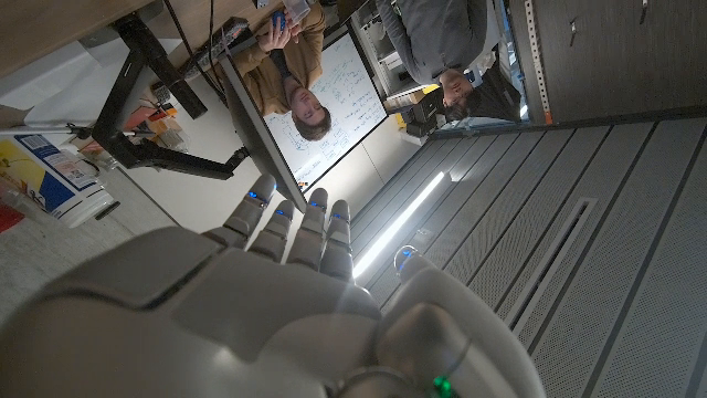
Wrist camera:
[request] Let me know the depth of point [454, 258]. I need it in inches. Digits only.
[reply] 64.0
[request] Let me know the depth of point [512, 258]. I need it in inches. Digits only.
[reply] 56.0
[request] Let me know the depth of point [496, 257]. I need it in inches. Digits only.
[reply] 58.0
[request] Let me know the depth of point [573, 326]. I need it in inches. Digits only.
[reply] 41.8
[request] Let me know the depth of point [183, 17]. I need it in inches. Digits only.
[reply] 22.2
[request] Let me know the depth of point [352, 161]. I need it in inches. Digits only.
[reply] 100.5
